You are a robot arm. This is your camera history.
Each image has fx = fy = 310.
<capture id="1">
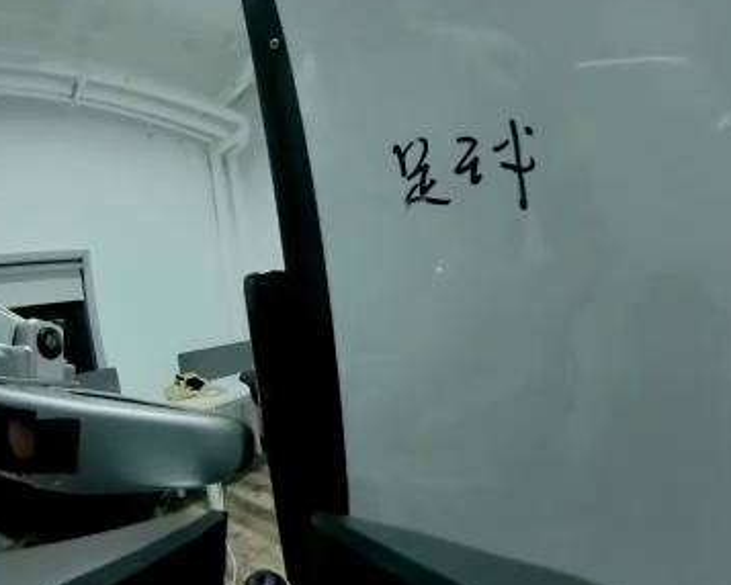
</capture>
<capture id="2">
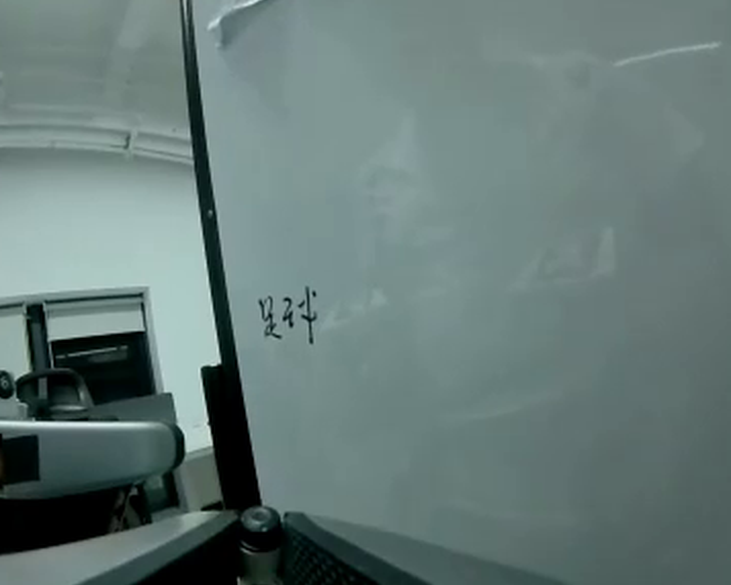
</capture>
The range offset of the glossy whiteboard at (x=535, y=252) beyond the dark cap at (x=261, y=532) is 3.0 centimeters.
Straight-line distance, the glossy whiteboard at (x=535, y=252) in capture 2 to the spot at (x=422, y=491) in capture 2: 10.6 centimeters.
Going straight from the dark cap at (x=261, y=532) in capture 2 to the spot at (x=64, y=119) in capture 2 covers 249.6 centimeters.
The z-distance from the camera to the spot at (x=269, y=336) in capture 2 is 18.2 centimeters.
